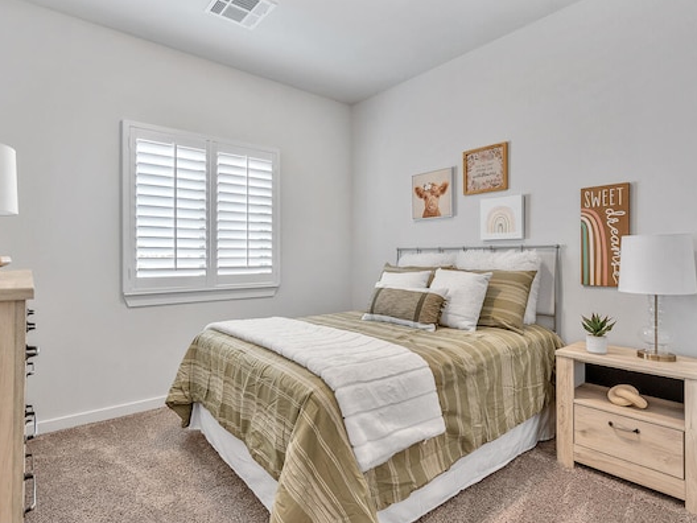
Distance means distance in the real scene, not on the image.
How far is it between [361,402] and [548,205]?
6.79ft

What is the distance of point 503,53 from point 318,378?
2822 millimetres

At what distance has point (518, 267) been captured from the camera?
2823 mm

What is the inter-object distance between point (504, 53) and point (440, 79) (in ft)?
1.89

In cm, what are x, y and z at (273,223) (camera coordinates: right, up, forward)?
(-71, 36, 370)

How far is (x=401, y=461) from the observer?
166 cm

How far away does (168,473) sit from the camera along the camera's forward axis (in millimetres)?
2113

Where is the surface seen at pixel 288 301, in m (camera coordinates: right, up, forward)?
(-0.60, -0.39, 3.84)

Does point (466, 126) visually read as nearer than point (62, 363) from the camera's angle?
No

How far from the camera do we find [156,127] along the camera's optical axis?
2.96 meters

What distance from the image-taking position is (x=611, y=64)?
2539 millimetres

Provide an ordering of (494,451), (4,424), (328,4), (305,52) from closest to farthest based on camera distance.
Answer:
(4,424) → (494,451) → (328,4) → (305,52)

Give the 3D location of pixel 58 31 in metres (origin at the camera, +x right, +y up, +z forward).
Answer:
(-1.98, 1.58, 2.56)

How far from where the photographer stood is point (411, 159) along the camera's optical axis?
373 centimetres

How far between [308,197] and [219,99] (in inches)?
47.9

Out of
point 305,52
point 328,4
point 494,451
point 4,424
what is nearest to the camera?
point 4,424

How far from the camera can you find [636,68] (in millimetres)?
2443

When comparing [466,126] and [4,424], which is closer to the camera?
[4,424]

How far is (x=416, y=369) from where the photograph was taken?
5.94ft

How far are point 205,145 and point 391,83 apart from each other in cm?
187

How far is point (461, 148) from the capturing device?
10.9ft

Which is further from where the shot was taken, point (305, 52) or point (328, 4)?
point (305, 52)

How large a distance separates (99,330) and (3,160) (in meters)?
1.67
